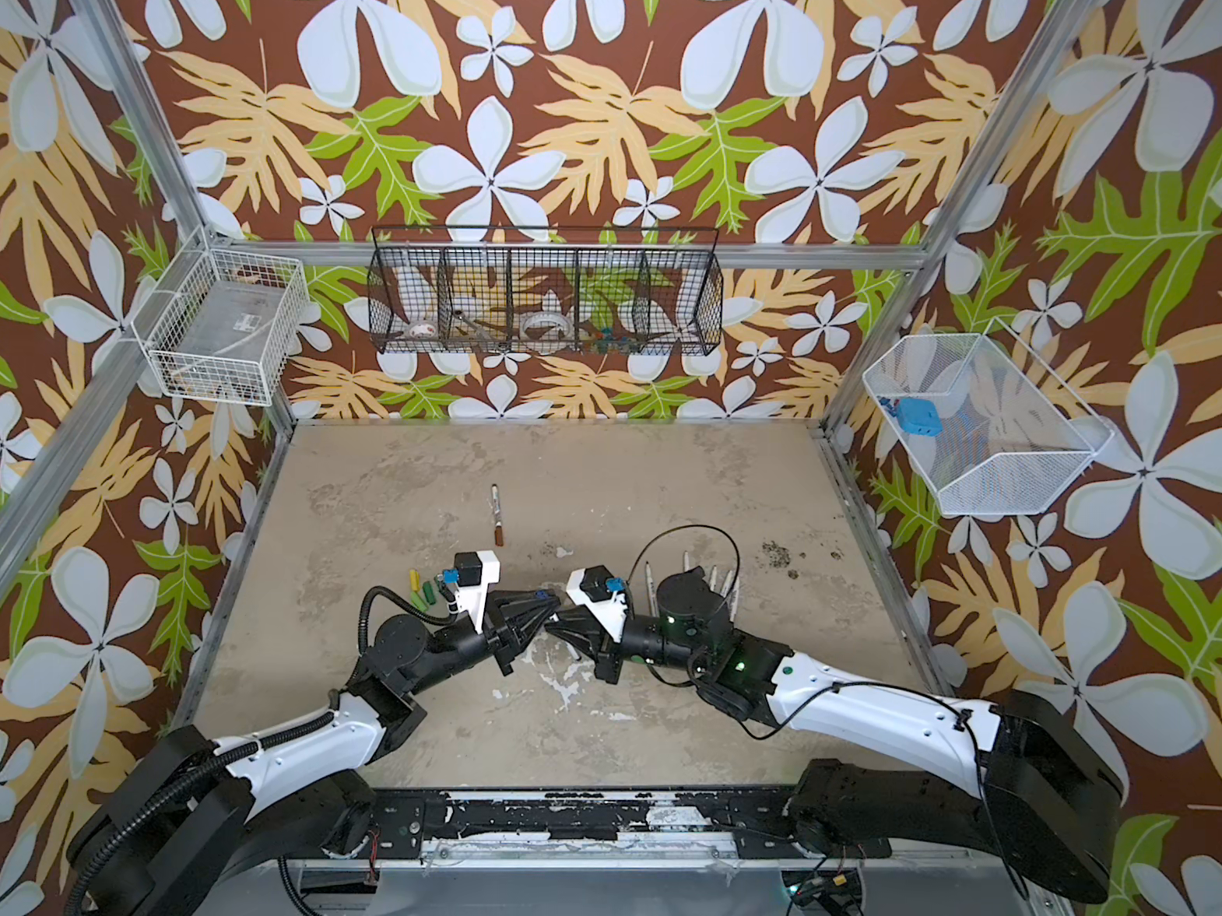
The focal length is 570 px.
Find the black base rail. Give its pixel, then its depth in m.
(680, 824), 0.766 m
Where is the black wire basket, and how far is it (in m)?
(511, 289), 0.983 m
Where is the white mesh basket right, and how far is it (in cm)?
(1013, 440), 78.7 cm
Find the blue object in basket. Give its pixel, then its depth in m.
(918, 415), 0.873 m
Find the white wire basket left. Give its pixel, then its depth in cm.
(224, 328), 86.9 cm
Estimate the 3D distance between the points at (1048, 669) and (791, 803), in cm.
38.8
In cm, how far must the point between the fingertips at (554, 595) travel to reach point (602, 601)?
9.4
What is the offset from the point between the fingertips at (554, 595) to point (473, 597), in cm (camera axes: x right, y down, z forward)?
-9.5, -1.1, -6.3
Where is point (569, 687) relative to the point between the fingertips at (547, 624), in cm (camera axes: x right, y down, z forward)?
3.8, 13.1, 13.6
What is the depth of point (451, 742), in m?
0.828
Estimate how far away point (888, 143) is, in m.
0.830
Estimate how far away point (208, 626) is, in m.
0.981
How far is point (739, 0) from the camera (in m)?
0.699
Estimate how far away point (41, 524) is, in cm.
59.1
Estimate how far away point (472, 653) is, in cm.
67.0
